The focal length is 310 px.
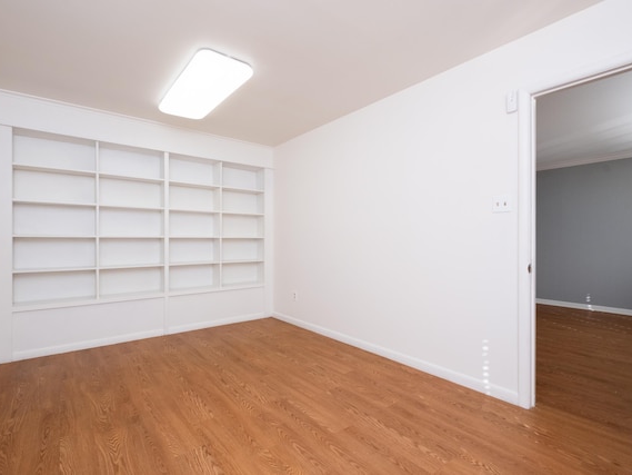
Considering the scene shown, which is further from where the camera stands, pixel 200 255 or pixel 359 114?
pixel 200 255

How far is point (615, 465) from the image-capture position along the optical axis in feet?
5.11

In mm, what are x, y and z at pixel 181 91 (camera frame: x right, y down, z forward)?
(-1140, -1231, 2606)

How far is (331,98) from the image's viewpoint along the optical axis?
2.98 meters

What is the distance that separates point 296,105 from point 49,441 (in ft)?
10.2

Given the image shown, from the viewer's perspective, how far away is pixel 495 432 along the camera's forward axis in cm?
183

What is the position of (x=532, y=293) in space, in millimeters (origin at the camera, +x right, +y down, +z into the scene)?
(1447, 372, 2155)

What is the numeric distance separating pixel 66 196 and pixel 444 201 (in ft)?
12.3

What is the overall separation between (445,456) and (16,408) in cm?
264

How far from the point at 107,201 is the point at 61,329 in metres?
1.40

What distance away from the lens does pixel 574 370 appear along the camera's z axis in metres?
2.70

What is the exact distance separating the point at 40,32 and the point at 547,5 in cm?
312

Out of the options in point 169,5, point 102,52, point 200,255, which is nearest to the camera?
point 169,5

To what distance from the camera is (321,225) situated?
374cm

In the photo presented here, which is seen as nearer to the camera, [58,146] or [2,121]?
[2,121]

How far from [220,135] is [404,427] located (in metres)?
3.65

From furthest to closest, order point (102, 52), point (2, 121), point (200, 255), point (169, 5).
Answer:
point (200, 255), point (2, 121), point (102, 52), point (169, 5)

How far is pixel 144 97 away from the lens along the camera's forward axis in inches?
114

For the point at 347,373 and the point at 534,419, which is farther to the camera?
the point at 347,373

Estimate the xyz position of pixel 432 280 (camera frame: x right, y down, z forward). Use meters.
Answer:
(0.96, 0.36, 2.63)

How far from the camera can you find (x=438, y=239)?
260 centimetres

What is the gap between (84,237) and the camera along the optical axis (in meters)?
3.17

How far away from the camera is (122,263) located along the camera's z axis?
140 inches
